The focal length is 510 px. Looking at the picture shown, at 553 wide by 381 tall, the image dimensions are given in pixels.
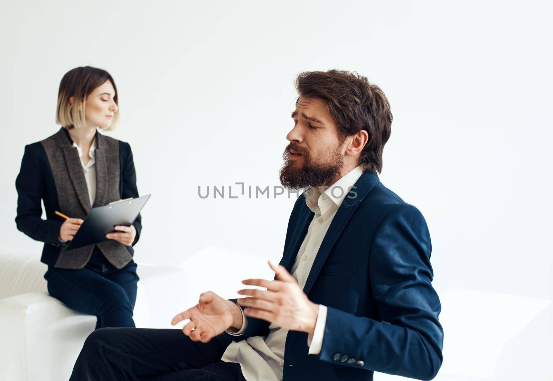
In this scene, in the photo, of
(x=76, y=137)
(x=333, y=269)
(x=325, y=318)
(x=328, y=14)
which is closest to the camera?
(x=325, y=318)

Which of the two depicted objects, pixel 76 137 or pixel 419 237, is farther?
pixel 76 137

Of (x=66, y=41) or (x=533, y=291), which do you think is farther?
(x=66, y=41)

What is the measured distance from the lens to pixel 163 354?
5.15ft

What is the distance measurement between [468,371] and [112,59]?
3.64 m

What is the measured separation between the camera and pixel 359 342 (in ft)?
3.81

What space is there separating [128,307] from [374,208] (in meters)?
1.29

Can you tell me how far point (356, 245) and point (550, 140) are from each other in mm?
2357

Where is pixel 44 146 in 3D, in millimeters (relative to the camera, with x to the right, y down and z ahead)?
(-1089, -205, 2396)

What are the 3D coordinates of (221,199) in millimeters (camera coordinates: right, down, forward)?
(-471, 81, 4367)

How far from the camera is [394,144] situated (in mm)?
3645

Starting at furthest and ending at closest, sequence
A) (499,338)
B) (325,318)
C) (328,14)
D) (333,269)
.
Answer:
(328,14), (499,338), (333,269), (325,318)

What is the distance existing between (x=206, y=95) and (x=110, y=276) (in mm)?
2193

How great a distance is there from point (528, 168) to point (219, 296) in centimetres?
251

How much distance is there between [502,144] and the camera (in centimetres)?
329

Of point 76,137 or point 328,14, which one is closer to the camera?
point 76,137

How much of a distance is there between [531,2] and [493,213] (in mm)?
1338

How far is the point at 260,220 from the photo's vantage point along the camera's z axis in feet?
14.0

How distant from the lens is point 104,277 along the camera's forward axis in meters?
2.40

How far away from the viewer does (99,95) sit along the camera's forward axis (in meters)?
2.50

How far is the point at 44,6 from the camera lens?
4.44 meters

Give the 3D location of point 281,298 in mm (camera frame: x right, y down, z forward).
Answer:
(12, 238, 1131)

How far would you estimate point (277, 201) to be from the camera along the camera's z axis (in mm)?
4250
